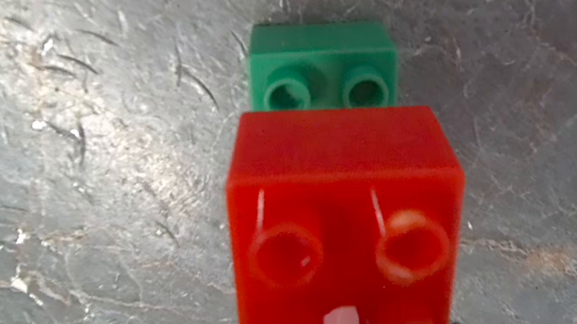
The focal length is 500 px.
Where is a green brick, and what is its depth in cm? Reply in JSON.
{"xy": [314, 66], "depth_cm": 10.7}
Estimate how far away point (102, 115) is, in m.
0.12
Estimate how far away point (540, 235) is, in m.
0.15
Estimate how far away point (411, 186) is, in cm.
7.0
